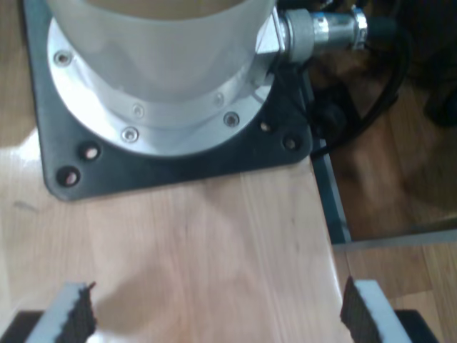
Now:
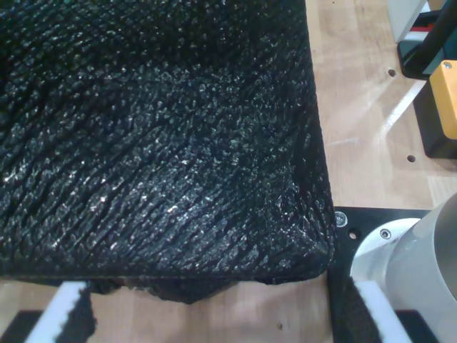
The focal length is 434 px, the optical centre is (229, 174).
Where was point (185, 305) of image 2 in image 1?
out of view
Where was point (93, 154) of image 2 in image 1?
out of view
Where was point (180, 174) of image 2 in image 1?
out of view
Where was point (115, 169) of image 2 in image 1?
out of view
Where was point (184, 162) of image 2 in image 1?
out of view
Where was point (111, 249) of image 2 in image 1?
out of view
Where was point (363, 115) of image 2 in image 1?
out of view
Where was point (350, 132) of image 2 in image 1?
out of view
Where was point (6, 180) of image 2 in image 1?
out of view
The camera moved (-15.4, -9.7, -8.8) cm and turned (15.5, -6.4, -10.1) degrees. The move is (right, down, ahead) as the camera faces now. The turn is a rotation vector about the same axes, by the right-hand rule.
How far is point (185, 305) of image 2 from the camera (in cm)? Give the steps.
Match in image 1: out of view, so can't triangulate
Estimated depth ≈ 33.7 cm
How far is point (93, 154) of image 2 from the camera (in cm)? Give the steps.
Match in image 1: out of view, so can't triangulate
Estimated depth ≈ 27.8 cm
